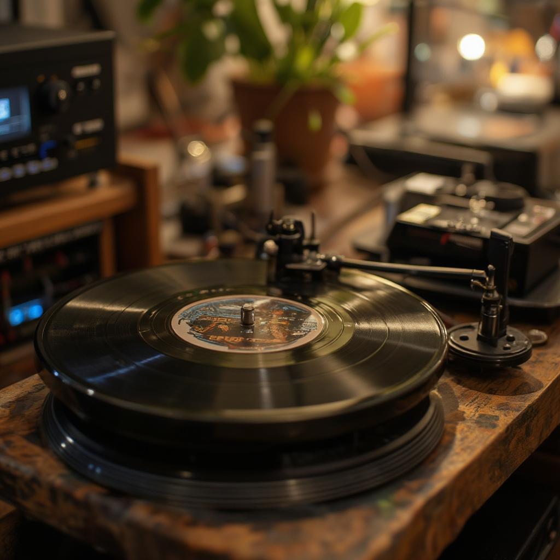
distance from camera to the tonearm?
The camera sees the tonearm at a depth of 37.0 in.
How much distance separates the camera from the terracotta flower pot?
The z-distance from the camera to the terracotta flower pot is 60.5 in.
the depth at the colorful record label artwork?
The depth of the colorful record label artwork is 33.6 in.
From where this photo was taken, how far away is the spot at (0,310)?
The camera is separated from the spot at (0,310) by 48.1 in.
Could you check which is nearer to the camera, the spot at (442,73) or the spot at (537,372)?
Out of the spot at (442,73) and the spot at (537,372), closest to the camera is the spot at (537,372).
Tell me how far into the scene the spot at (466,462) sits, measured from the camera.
In camera coordinates, the spot at (466,462) has a depth of 31.5 in.
